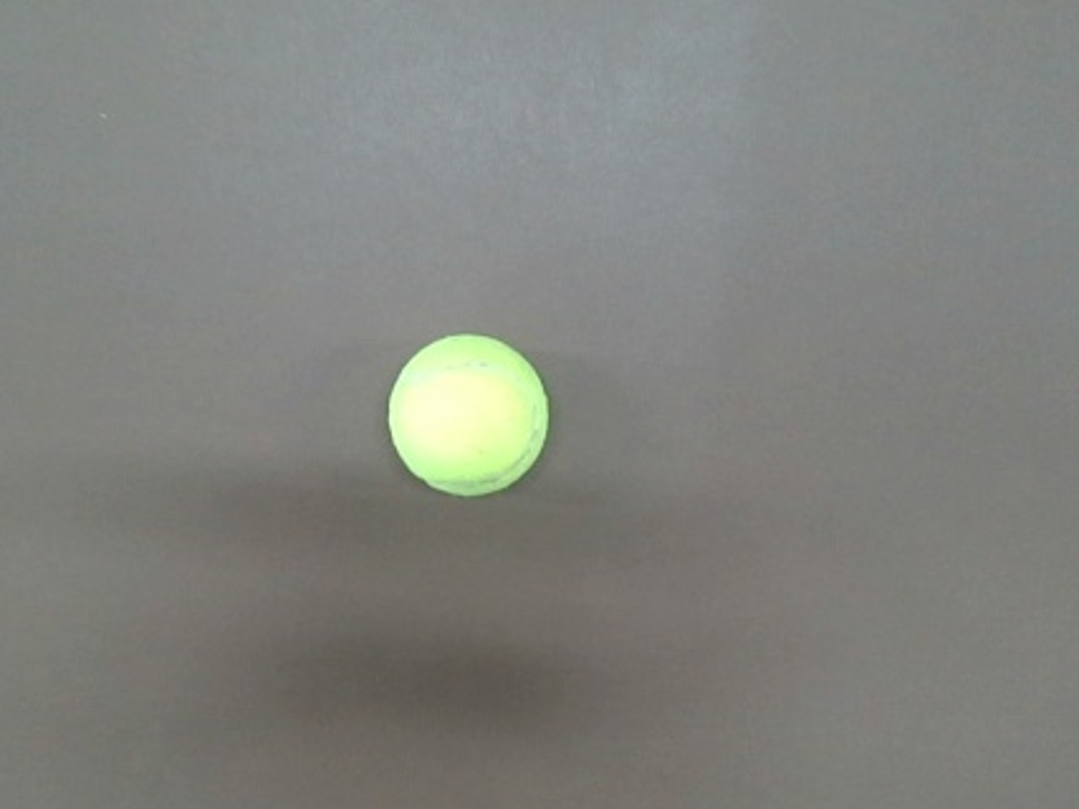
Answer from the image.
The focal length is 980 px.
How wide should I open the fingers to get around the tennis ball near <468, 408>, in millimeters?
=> 63mm
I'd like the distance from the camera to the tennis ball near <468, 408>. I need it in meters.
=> 0.384m
